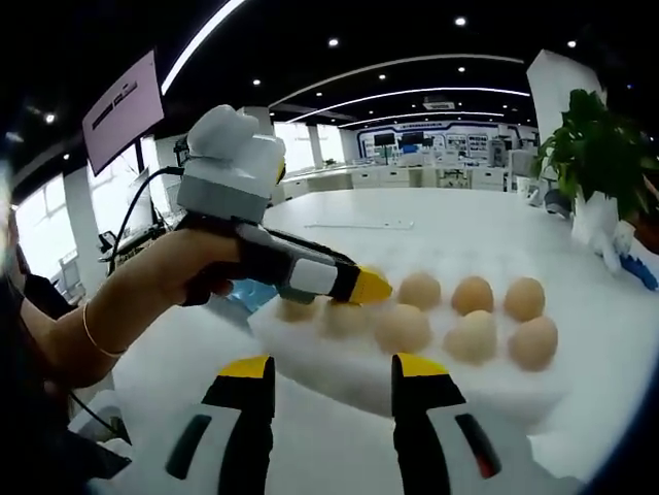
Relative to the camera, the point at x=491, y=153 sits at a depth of 2.270 meters.
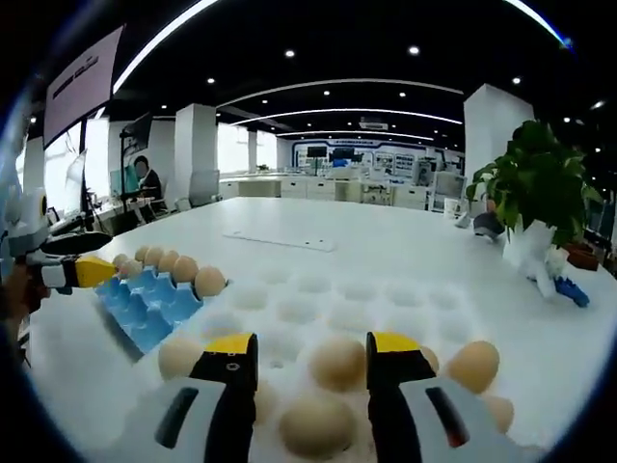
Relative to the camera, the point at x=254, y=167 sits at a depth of 5.914 meters.
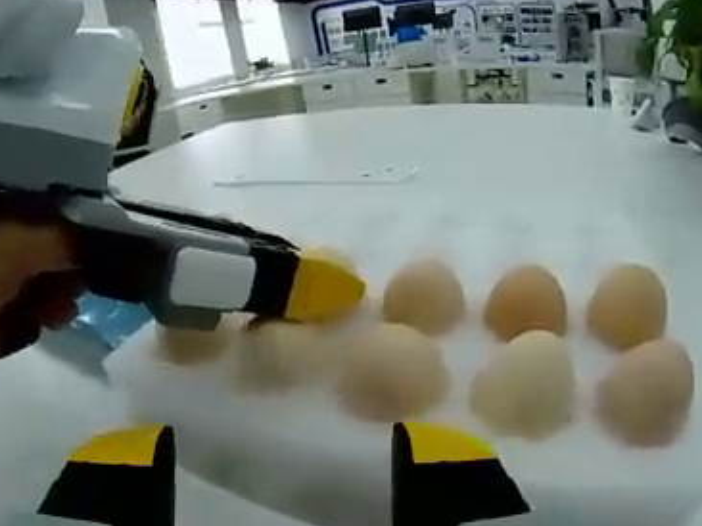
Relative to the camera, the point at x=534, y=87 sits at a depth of 2.269 meters.
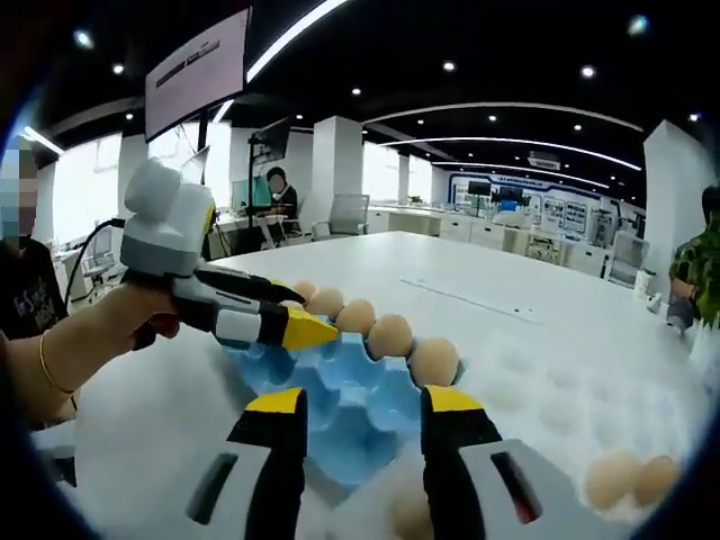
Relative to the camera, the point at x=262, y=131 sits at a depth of 1.568 meters.
